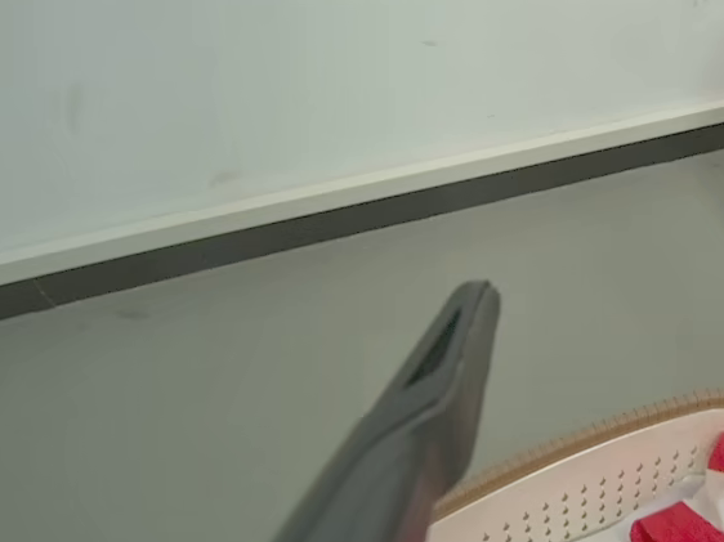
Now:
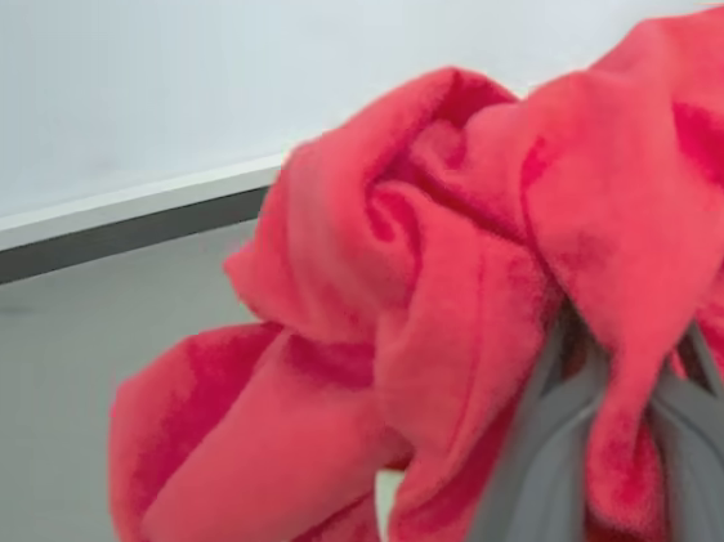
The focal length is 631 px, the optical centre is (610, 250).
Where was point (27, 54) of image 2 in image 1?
[167, 65]
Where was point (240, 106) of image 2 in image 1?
[354, 120]
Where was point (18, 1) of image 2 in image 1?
[163, 14]
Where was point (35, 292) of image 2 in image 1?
[157, 298]
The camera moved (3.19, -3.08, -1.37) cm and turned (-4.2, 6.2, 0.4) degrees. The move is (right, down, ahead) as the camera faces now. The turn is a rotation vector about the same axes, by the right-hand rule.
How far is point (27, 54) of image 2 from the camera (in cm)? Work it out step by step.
Match in image 1: (167, 65)
Lens distortion: too large to triangulate
Estimated depth: about 44.7 cm
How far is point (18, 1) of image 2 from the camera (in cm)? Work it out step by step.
Match in image 1: (163, 14)
Lens distortion: too large to triangulate
Estimated depth: about 42.1 cm
